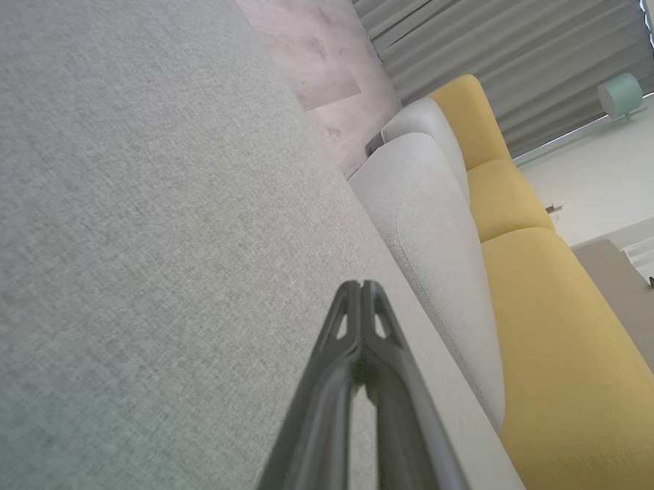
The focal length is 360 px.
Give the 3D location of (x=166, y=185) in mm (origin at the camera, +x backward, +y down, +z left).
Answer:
(-173, -27, 73)

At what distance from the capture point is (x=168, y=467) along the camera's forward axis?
0.123 m

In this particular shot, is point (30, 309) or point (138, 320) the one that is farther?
point (138, 320)

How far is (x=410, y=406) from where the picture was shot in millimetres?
61

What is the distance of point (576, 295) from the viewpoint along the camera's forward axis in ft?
3.390

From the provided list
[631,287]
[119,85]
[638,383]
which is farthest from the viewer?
[631,287]

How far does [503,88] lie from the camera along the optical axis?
313.0 cm

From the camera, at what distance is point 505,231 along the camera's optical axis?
1.640 metres

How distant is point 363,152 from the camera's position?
5.753 feet

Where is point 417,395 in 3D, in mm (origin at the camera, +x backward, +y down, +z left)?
(-63, 27, -16)

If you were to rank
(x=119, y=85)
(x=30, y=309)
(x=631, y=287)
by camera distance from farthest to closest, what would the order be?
(x=631, y=287), (x=119, y=85), (x=30, y=309)

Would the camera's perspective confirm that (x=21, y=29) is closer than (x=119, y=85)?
Yes

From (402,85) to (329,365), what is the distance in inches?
144.43

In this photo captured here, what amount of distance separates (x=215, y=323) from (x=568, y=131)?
387.3 centimetres

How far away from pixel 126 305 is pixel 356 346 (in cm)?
9.8

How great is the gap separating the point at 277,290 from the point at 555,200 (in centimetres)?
252.6

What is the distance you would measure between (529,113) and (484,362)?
322.8 centimetres

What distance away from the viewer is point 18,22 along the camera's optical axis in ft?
0.489

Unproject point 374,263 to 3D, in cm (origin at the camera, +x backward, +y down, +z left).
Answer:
(-33.6, 1.7, -4.4)

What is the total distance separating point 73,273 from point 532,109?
149.04 inches

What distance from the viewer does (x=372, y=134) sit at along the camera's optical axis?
202.9 centimetres

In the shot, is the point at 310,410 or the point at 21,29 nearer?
the point at 310,410

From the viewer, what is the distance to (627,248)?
155.5cm
